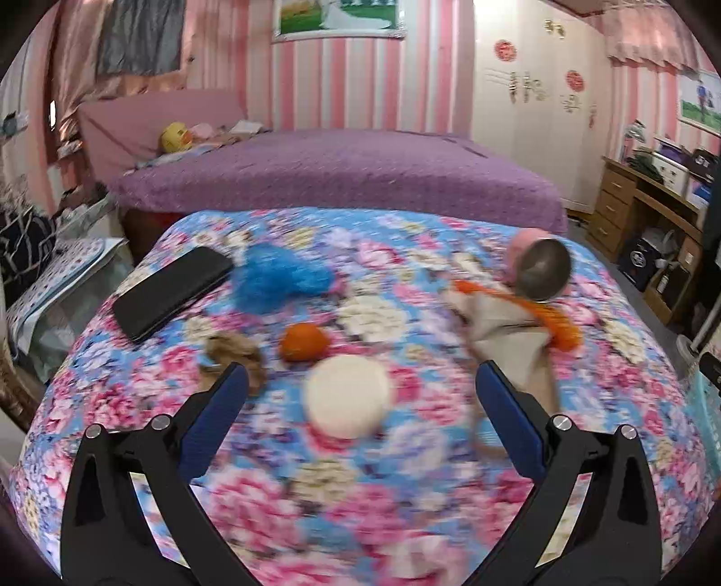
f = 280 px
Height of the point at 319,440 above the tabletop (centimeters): 0.0
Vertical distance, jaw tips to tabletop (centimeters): 6.4
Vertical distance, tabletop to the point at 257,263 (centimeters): 4.9
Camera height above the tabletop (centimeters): 17.1
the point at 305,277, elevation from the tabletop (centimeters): 2.1
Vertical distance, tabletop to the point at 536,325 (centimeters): 2.4
